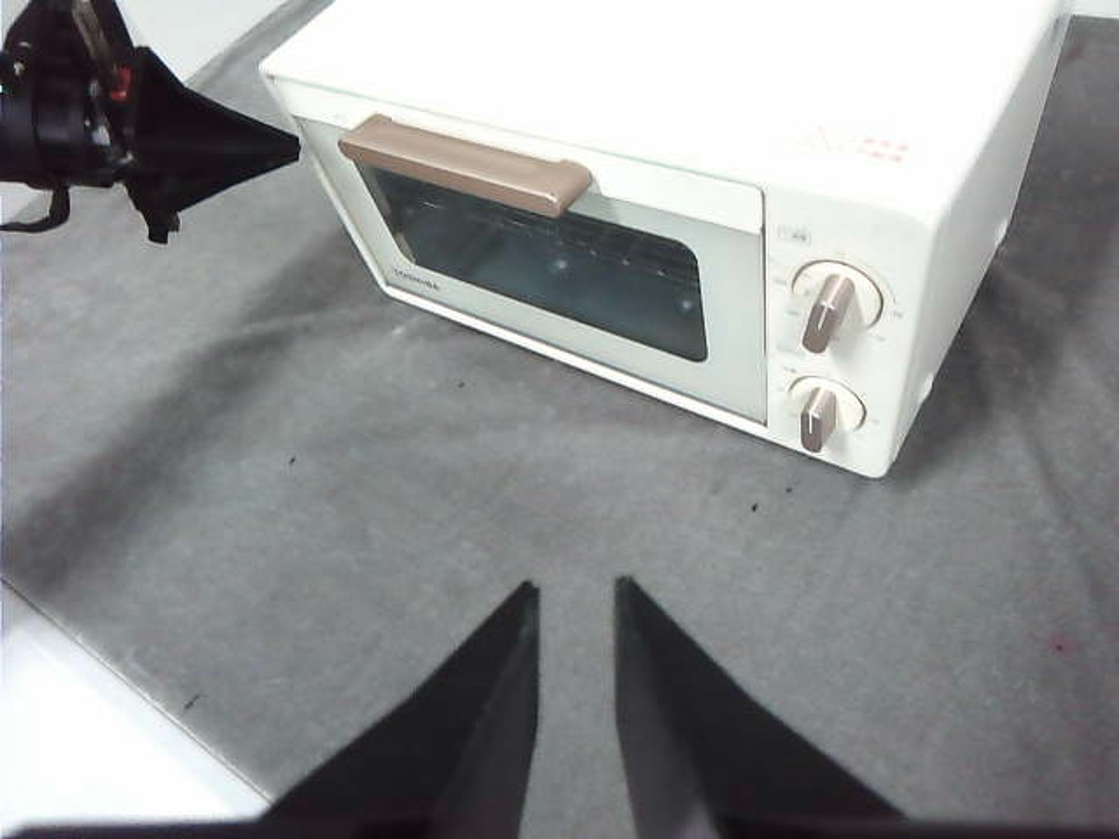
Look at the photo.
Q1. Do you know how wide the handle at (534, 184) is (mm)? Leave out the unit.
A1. 24

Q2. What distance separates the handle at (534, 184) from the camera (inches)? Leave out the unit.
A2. 13.5

